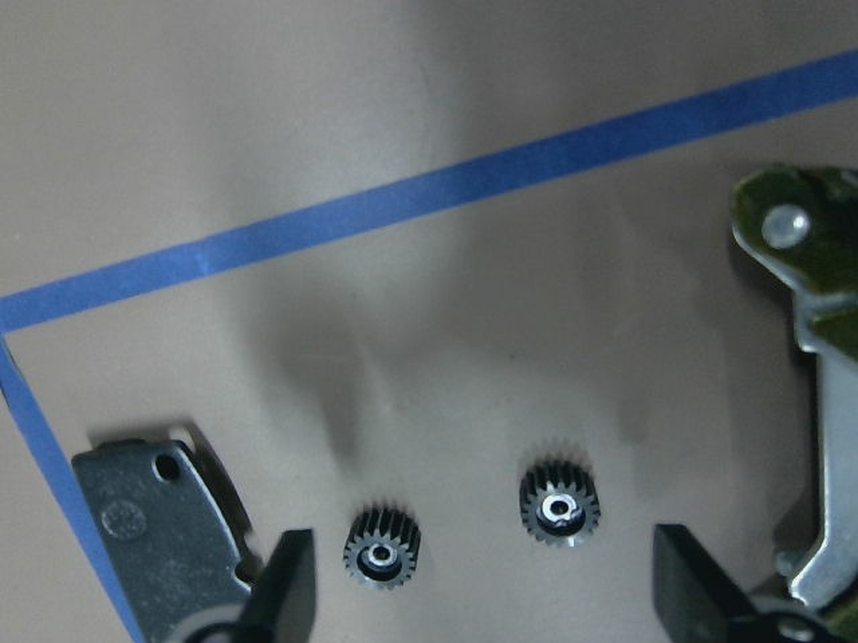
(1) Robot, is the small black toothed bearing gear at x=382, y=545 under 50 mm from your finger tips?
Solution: yes
